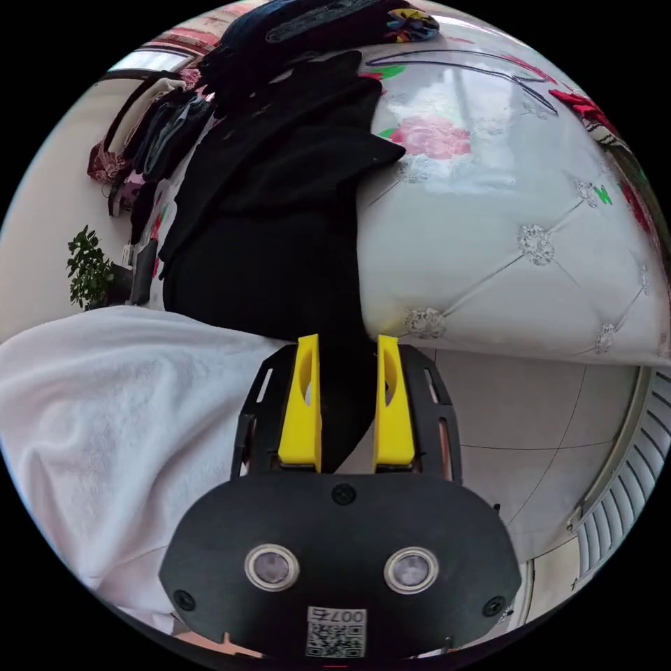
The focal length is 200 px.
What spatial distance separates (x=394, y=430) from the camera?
66 mm

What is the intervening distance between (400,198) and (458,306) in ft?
0.35

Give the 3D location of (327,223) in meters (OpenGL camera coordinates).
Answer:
(-0.008, 0.114, -0.171)

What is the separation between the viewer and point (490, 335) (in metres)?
0.13

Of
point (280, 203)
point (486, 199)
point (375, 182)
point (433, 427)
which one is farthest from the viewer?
point (280, 203)

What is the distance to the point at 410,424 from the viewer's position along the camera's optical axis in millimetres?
68

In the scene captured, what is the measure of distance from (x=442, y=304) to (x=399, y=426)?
0.11m

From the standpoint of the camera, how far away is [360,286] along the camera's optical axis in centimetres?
17.3

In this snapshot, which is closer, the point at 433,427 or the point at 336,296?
the point at 433,427

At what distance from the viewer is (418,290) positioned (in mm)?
146

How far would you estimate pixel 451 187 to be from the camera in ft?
0.39

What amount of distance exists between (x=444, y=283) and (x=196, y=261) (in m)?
0.39

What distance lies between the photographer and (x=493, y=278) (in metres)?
0.12

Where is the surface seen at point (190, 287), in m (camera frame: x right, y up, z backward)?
(-0.276, 0.100, -0.303)

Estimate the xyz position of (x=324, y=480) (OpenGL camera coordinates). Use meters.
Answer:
(-0.003, -0.039, -0.047)

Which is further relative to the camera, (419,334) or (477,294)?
(419,334)

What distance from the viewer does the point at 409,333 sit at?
0.16 metres

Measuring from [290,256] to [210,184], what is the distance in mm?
296

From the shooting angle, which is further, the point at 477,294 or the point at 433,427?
the point at 477,294

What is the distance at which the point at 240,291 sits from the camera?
0.24 metres

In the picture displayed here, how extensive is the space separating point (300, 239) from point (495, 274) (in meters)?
0.18

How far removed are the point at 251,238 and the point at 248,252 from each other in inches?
0.73

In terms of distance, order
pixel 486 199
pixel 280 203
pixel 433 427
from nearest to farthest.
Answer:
pixel 433 427
pixel 486 199
pixel 280 203
